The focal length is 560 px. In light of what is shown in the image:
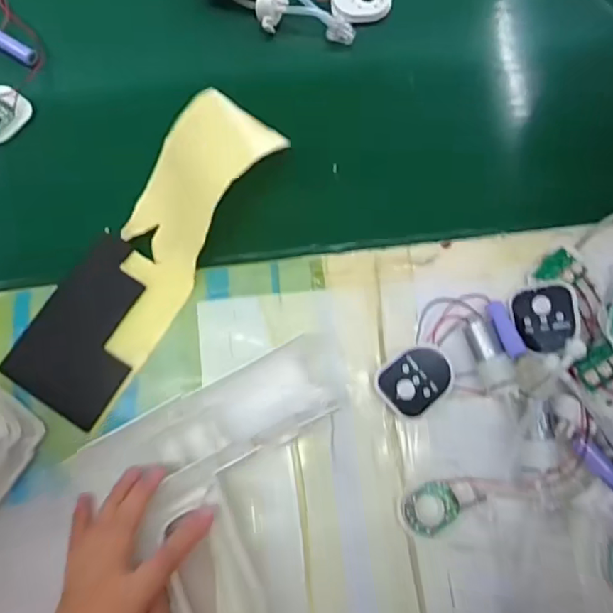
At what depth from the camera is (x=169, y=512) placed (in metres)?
0.404

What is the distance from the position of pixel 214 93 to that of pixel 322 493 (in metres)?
0.347

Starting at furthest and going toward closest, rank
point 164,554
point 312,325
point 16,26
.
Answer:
point 16,26, point 312,325, point 164,554

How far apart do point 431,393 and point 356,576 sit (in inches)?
5.66

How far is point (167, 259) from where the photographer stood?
46.9 centimetres

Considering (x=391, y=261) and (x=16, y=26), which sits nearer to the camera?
(x=391, y=261)

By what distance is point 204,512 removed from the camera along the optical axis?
1.266 feet

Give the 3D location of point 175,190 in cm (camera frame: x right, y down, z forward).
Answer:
(-11.4, -10.1, 48.7)

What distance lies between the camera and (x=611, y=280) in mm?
449

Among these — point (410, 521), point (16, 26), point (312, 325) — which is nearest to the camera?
point (410, 521)

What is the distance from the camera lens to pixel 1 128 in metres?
0.527

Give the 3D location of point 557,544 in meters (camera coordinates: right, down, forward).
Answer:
(0.177, 0.168, 0.398)

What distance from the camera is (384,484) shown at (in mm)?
426

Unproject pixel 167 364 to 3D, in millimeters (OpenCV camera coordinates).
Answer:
(-112, 47, 452)

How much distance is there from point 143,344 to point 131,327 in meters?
0.017

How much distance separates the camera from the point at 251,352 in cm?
44.7

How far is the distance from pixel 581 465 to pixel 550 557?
6.9 cm

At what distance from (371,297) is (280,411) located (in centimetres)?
11.8

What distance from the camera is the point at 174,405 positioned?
0.416 m

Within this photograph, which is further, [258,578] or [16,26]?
[16,26]

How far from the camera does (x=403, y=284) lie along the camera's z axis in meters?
0.463

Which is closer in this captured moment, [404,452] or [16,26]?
[404,452]

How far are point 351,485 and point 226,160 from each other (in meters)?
0.285
